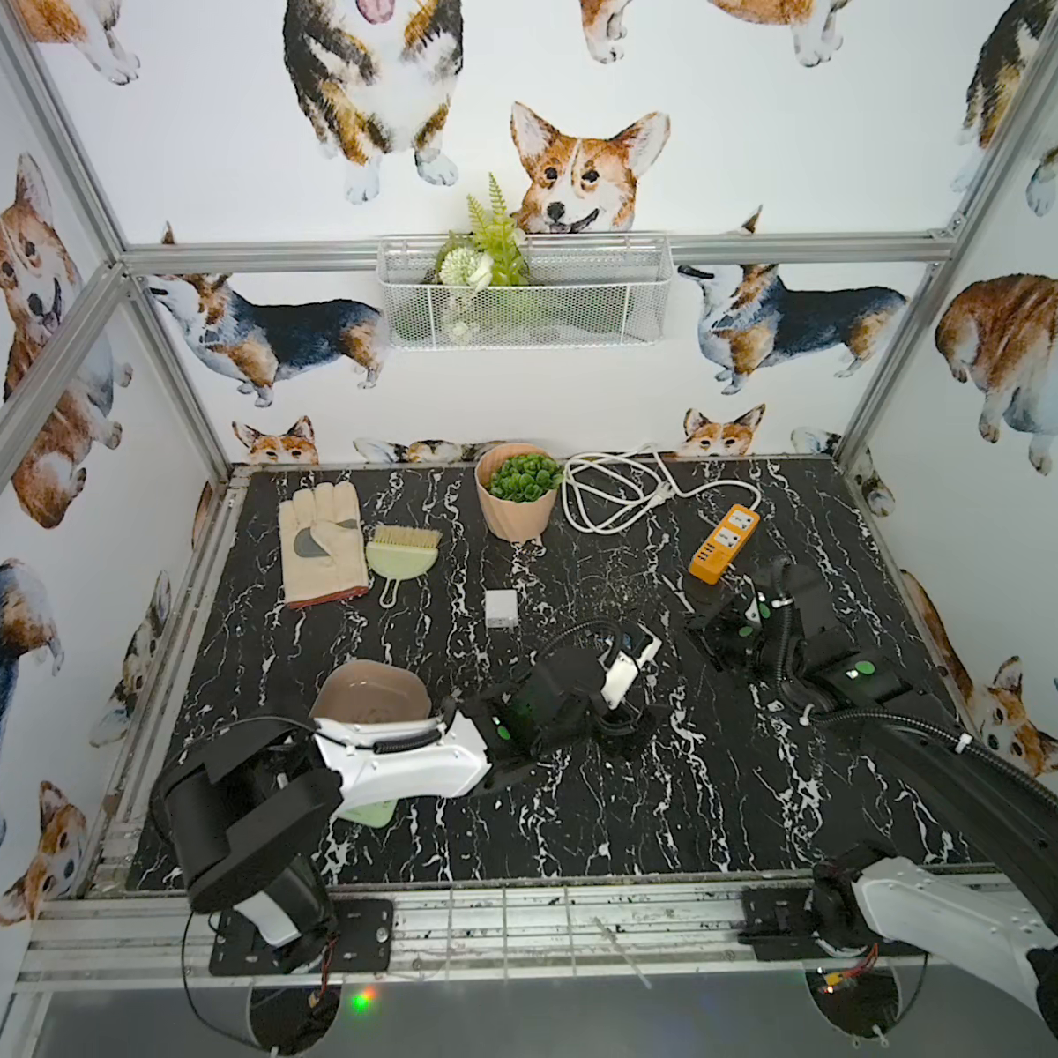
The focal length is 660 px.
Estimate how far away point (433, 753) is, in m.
0.554
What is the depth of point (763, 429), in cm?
123.3
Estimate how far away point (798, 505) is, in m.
1.179
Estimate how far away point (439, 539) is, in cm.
112.7
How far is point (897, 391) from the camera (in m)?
1.123
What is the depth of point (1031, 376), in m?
0.854
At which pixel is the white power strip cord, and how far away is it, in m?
(602, 494), 1.151 m
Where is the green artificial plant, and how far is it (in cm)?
(524, 476), 102.7 cm
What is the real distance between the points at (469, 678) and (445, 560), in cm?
22.0
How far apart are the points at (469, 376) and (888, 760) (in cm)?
84.8
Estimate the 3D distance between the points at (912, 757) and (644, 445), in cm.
80.7
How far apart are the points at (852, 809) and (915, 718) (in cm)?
40.7
